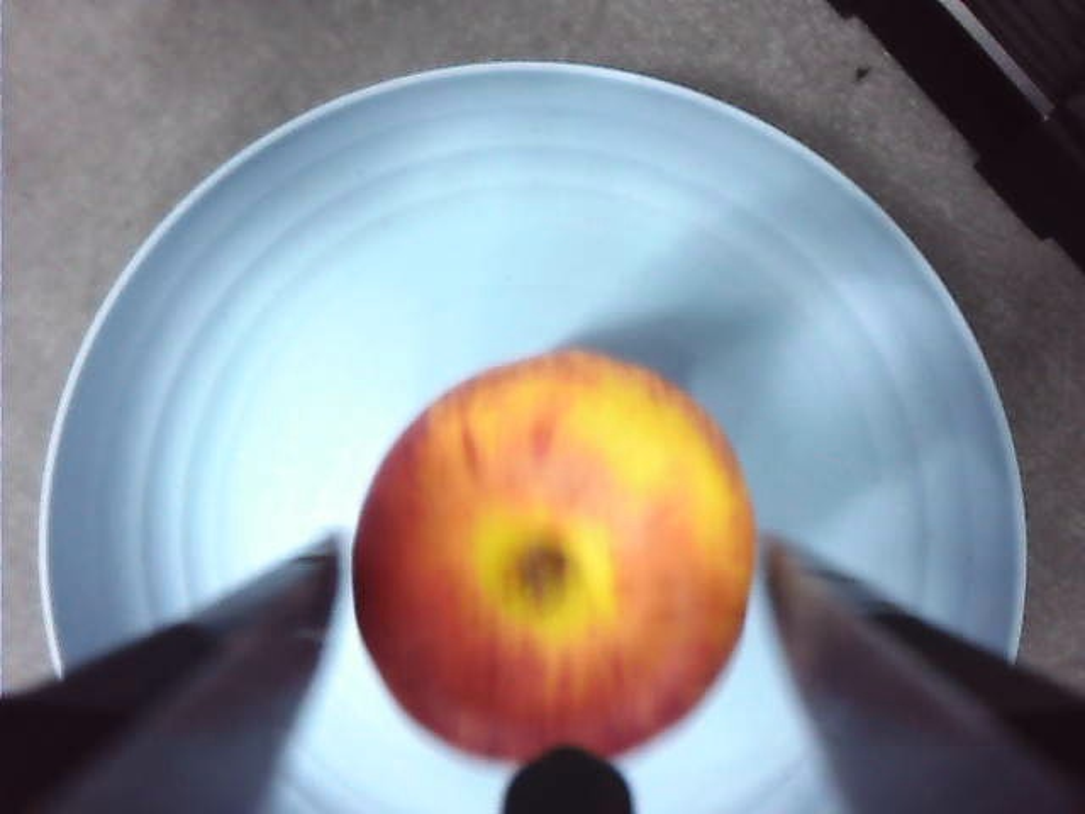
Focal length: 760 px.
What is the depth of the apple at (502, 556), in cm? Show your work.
Real size ≈ 5.9 cm
Opposite edges: (354, 562), (754, 546)
Size in the image = sqrt((754 - 354)^2 + (562 - 546)^2) = 400 px
Depth = focal length * real size / size in the image = 760 * 5.9 / 400 = 11.2 cm
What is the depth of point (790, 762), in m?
0.174
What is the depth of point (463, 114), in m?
0.158
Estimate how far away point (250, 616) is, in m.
0.099
